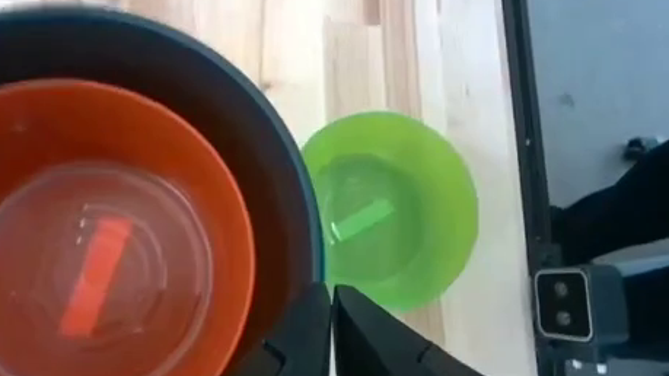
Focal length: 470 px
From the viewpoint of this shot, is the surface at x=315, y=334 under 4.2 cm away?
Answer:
no
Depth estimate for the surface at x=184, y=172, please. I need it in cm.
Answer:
16 cm
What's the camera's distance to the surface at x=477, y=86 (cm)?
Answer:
36 cm
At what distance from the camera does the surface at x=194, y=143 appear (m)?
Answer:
0.15 m
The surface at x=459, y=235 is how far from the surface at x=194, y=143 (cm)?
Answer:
19 cm
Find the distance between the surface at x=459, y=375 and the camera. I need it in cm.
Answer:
6 cm
